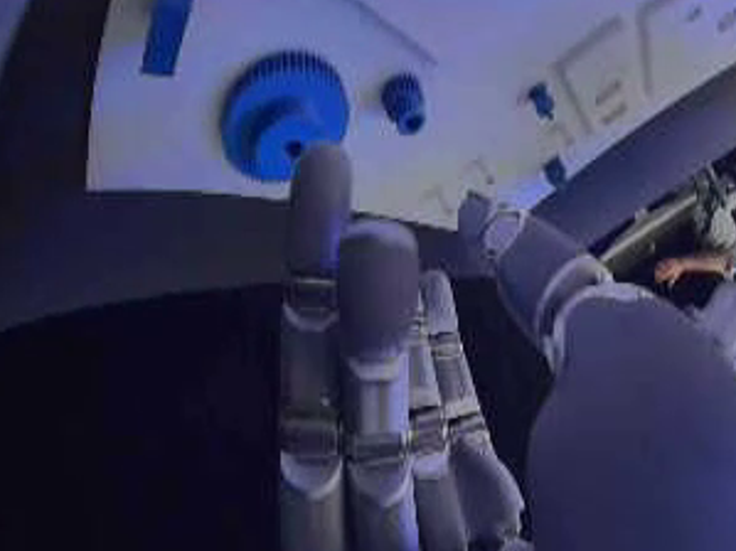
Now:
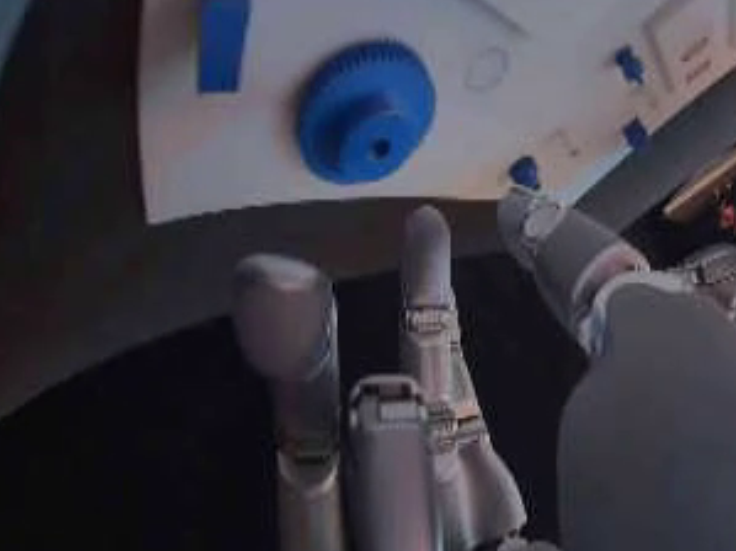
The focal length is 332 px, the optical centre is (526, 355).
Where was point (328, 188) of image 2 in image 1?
[244, 182]
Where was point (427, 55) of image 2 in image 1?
[342, 70]
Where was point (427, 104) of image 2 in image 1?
[341, 114]
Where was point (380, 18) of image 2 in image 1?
[301, 32]
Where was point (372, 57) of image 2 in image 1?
[292, 66]
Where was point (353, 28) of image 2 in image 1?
[277, 38]
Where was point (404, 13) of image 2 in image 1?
[323, 30]
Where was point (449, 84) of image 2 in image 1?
[363, 101]
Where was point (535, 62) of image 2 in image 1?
[447, 89]
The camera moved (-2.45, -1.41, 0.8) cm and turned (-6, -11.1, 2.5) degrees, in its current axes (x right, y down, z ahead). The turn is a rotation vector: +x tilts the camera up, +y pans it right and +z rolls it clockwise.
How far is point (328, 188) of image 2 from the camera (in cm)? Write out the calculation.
Same point in image 1: (244, 182)
Lens distortion: too large to triangulate
Estimated depth ~ 14.6 cm
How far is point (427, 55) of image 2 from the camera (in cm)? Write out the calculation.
Same point in image 1: (342, 70)
Lens distortion: too large to triangulate
Estimated depth ~ 11.2 cm
